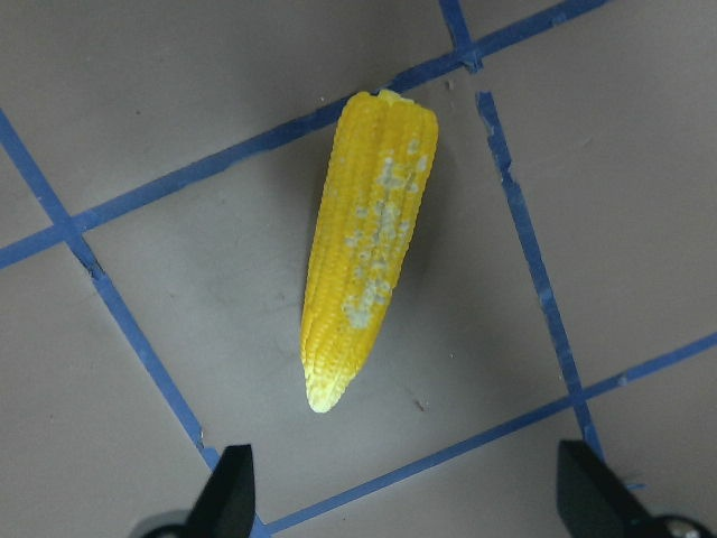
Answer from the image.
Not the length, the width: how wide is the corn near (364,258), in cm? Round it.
5 centimeters

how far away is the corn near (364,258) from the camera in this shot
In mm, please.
261 millimeters

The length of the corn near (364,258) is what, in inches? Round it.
7 inches

